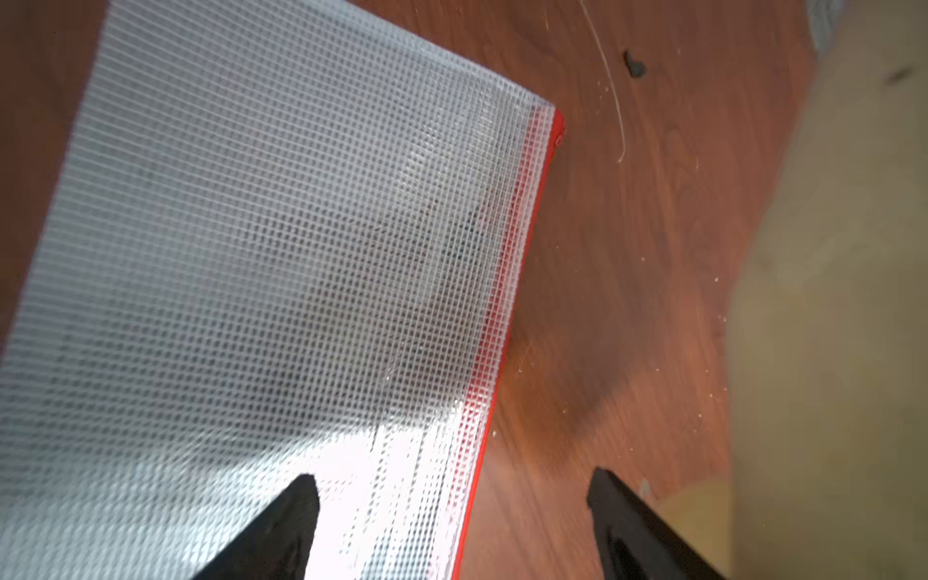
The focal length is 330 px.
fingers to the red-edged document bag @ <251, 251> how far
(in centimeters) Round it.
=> 11 cm
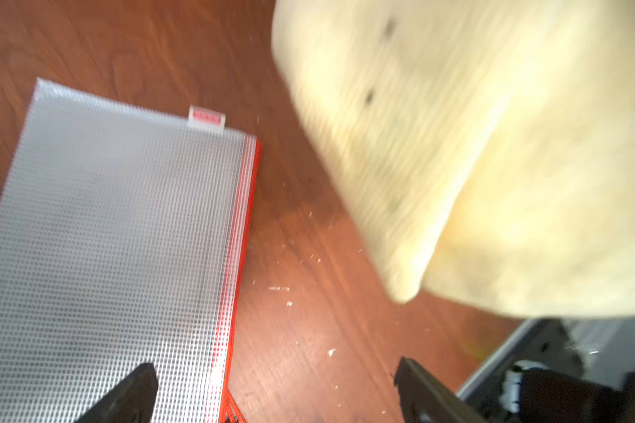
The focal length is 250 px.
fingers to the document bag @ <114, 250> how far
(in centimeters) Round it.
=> 16 cm
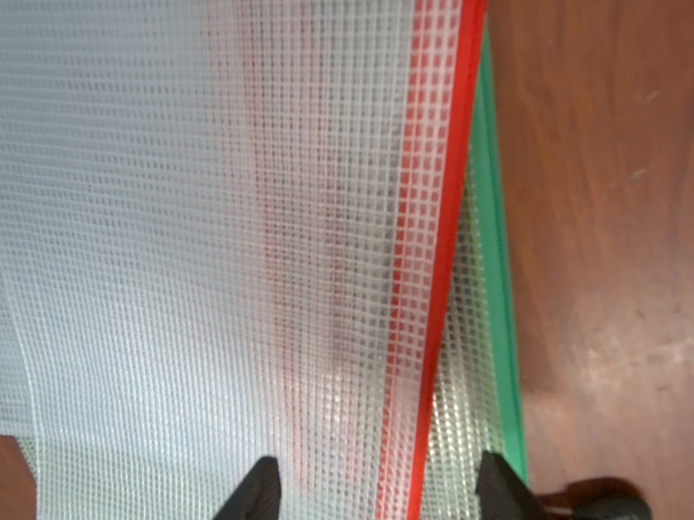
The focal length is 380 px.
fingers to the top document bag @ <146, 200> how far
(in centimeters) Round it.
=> 11 cm
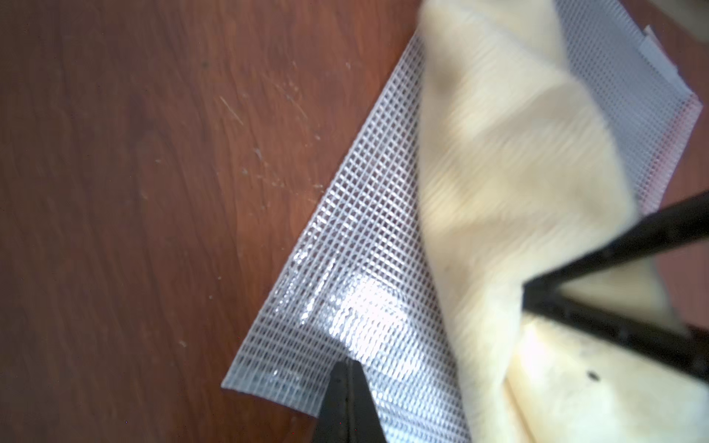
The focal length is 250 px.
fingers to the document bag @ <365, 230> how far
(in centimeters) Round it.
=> 5 cm
